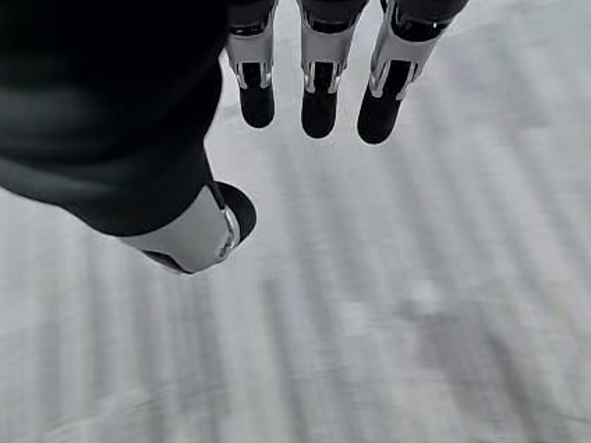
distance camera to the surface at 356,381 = 630 millimetres
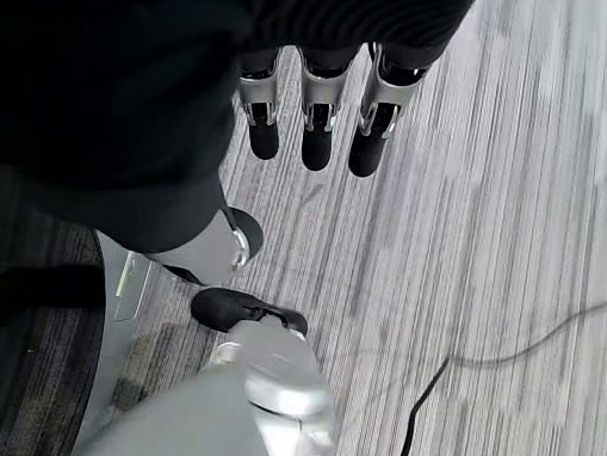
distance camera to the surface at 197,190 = 72 millimetres
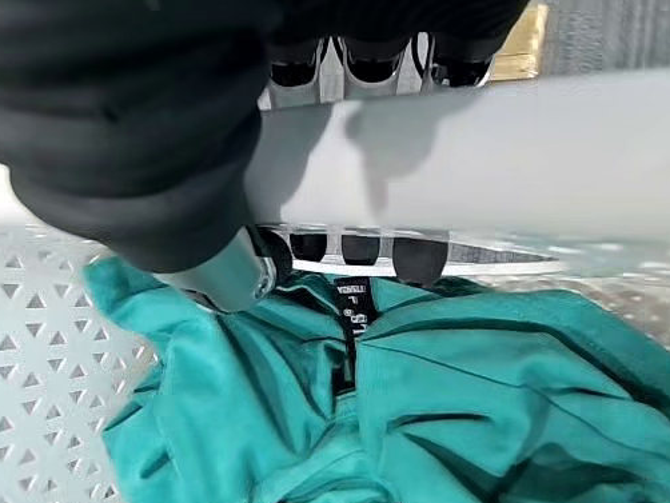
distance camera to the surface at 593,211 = 83 millimetres
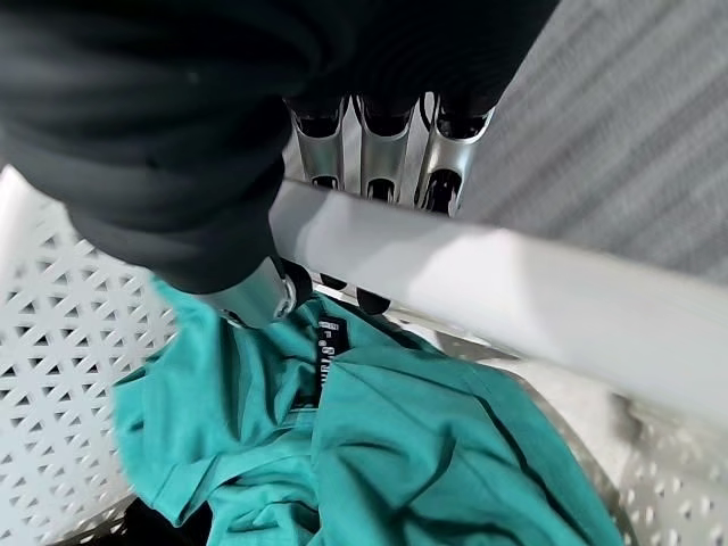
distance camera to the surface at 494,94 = 84 millimetres
